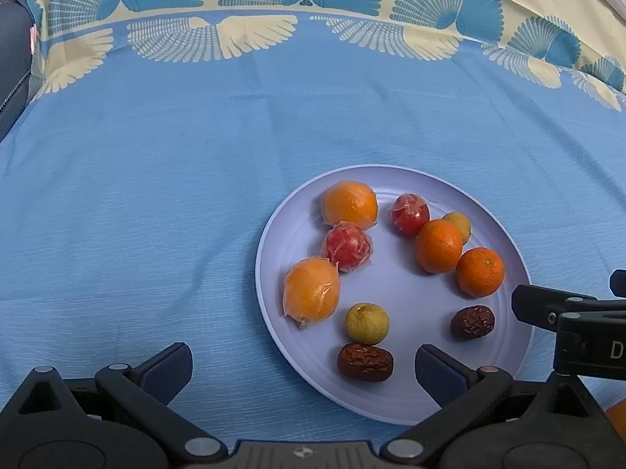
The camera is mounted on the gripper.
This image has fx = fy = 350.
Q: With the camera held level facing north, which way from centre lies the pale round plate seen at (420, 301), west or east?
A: east
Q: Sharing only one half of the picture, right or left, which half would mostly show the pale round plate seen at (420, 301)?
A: right
